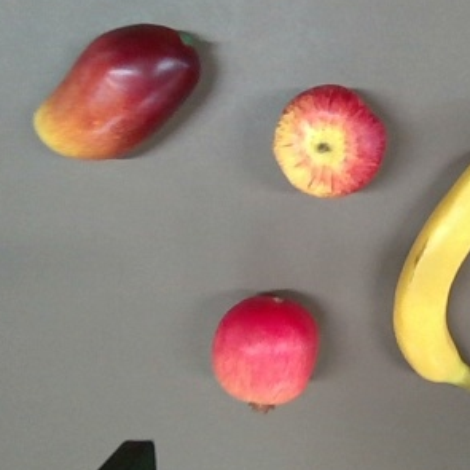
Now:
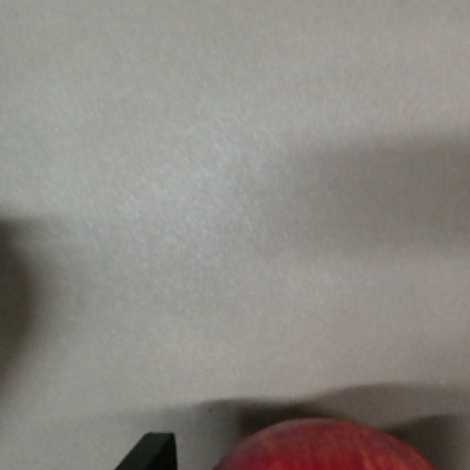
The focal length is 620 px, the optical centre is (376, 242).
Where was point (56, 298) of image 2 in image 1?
[225, 75]
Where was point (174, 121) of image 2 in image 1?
[280, 12]
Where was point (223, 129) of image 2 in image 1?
[299, 18]
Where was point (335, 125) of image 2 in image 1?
[341, 22]
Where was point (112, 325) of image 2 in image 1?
[246, 88]
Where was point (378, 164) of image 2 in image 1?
[355, 40]
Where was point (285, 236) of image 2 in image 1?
[317, 62]
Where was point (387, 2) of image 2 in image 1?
out of view
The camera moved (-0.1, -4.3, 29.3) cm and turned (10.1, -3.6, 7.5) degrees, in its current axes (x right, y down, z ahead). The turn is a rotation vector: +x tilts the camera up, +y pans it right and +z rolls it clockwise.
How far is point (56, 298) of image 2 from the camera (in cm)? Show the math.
In image 1: (225, 75)
Lens distortion: small
With the camera's turn undone = (225, 75) rotated by (-10.1, 3.6, -7.5) degrees = (257, 207)
Shift in x = 257 - 56 = 201 px
Pixels from centre = 257 - 376 = -119 px
Depth = (focal length * move right - pixels from centre * move ahead) / shift = (620 * (-0.1) - (-119) * 29.3) / 201 = (-62 - (-3486.7)) / 201 = 3424.7 / 201 = 17.0 cm
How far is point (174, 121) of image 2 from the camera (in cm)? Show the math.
In image 1: (280, 12)
Lens distortion: small
With the camera's turn undone = (280, 12) rotated by (-10.1, 3.6, -7.5) degrees = (302, 142)
Shift in x = 302 - 174 = 128 px
Pixels from centre = 302 - 376 = -74 px
Depth = (focal length * move right - pixels from centre * move ahead) / shift = (620 * (-0.1) - (-74) * 29.3) / 128 = (-62 - (-2168.2)) / 128 = 2106.2 / 128 = 16.5 cm
